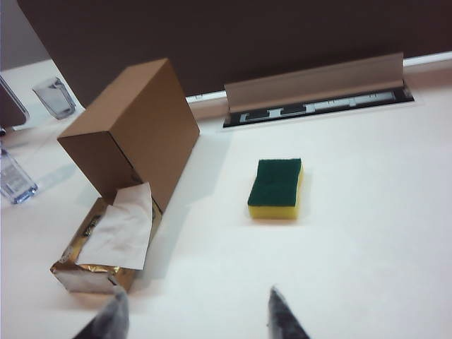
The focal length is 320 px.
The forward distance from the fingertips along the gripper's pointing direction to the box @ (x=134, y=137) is 14.4 inches.
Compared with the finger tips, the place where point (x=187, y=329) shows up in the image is lower.
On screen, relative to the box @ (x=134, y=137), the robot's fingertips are lower.
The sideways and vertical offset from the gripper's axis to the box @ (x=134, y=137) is 5.5 inches to the left and 5.0 inches down.
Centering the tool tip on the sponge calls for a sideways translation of 2.6 inches to the right.
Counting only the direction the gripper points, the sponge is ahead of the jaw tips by 12.3 inches.
